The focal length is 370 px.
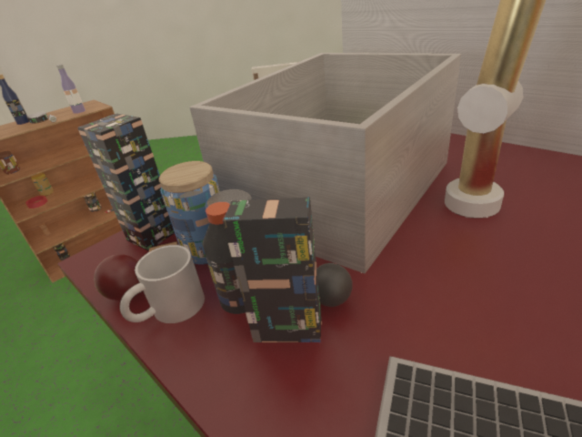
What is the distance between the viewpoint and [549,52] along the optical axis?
28.48 inches

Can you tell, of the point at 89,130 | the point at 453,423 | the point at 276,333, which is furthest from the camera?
the point at 89,130

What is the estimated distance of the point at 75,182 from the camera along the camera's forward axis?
216.1 cm

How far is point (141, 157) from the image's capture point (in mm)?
594

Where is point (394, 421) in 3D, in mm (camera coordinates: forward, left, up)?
(349, -97, -190)

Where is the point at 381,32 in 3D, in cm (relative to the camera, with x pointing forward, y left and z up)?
(93.8, -22.8, 46.9)

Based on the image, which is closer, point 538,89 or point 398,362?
point 398,362

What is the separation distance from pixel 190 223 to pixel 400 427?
0.375 metres

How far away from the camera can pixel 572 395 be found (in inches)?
14.47

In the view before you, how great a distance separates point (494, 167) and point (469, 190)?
0.052 m

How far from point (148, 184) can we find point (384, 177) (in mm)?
380

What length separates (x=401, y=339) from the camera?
1.456 ft

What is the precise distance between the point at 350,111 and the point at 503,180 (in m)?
0.354

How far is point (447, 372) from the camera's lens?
0.387 m

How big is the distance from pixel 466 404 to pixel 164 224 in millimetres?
528

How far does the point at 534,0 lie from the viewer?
1.495 feet

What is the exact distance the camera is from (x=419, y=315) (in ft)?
1.543

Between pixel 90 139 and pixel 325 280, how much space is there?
40.9 centimetres

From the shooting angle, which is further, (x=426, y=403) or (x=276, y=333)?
(x=276, y=333)

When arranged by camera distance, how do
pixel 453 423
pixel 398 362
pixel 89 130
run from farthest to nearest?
pixel 89 130, pixel 398 362, pixel 453 423

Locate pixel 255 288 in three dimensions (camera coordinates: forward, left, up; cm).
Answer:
(41.0, 3.9, -7.7)

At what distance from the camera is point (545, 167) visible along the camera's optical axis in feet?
2.430
